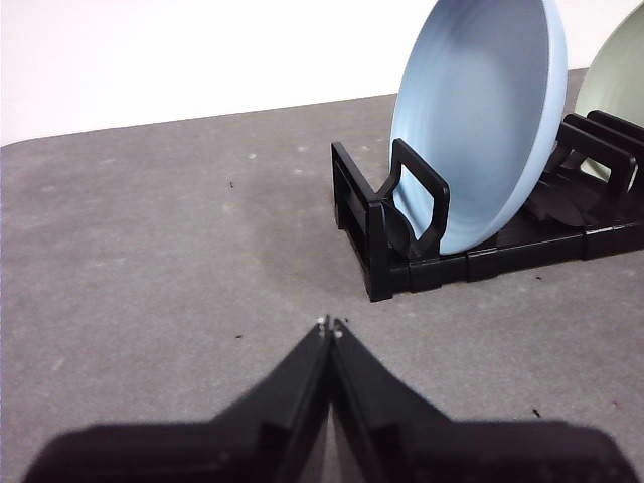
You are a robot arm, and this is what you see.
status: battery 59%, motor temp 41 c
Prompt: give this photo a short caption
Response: plates in a black dish rack

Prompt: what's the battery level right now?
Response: 59%

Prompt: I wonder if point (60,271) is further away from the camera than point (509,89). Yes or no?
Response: Yes.

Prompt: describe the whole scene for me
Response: a black rack sits on a speckled grey-brown surface with a light blue plate standing in it and a pale greenish one partly in view at the right edge. the background is plain white, and the left side of the surface is mostly bare apart from a few small dark specks. blurry dark gripper fingers poke in from the bottom.

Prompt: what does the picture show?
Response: it shows a black rack holding a light blue plate and a pale greenish one on a greyish surface, with a dark gripper in the foreground.

